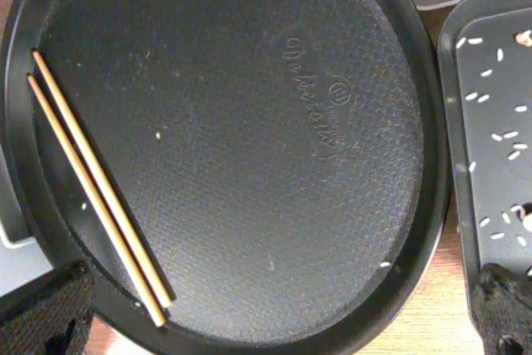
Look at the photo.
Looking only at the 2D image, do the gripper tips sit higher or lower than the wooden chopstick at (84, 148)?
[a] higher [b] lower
[b] lower
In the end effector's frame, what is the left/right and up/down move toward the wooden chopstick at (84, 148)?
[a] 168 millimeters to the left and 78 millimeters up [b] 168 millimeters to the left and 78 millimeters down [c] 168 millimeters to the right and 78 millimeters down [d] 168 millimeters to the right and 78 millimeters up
[b] 168 millimeters to the left and 78 millimeters down
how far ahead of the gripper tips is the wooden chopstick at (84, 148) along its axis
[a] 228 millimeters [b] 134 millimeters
[a] 228 millimeters
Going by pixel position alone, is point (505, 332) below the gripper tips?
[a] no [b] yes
[b] yes
